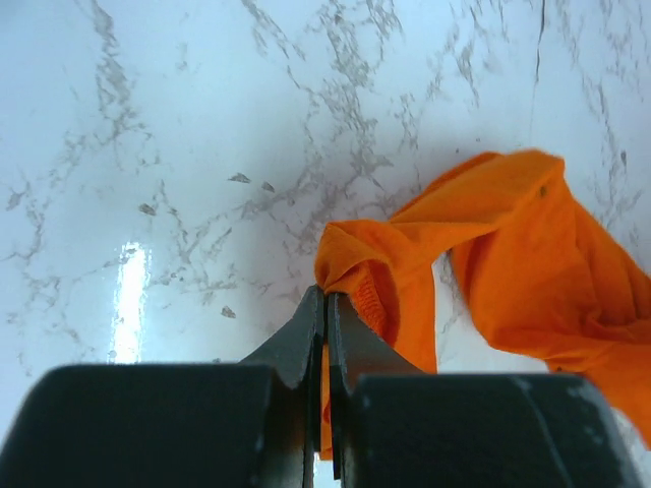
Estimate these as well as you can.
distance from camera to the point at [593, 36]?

36.1 cm

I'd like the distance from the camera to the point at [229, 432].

3.0 cm

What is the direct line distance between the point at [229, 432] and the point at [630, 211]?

45.8 cm

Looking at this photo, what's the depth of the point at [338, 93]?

29.0 cm

